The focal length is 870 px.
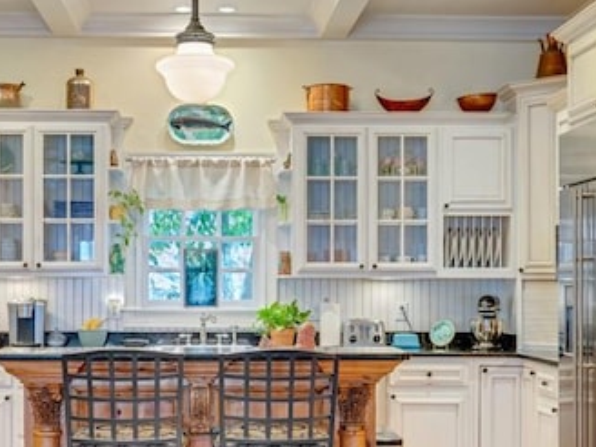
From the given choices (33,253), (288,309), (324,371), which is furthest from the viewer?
(33,253)

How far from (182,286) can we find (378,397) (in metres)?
1.73

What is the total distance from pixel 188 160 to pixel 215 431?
3024 mm

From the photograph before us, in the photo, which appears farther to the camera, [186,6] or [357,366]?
[186,6]

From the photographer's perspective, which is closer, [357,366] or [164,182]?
[357,366]

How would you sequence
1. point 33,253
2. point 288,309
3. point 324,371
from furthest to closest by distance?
point 33,253 → point 288,309 → point 324,371

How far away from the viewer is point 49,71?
6423 mm

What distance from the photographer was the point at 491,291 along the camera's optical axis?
21.7 feet

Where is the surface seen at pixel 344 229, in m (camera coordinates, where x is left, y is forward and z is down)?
(-0.33, 6.27, 0.05)

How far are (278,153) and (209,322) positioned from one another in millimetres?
1364

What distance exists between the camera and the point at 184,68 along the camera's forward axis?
4237mm

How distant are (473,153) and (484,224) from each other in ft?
1.70

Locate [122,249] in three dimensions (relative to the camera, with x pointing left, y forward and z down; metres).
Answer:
(1.30, 6.36, 0.19)

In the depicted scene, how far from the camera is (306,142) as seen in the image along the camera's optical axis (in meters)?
6.25

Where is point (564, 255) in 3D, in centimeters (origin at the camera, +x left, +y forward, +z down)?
(-135, 455, 17)

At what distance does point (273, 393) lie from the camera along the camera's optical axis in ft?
12.6

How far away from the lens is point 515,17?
655cm

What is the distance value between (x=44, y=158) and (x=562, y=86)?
3.56 meters

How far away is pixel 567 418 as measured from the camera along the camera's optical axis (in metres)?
4.50

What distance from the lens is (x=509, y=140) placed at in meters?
6.29

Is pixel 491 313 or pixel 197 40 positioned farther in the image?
pixel 491 313

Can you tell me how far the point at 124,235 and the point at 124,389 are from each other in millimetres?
2712

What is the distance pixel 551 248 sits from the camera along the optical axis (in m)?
6.00
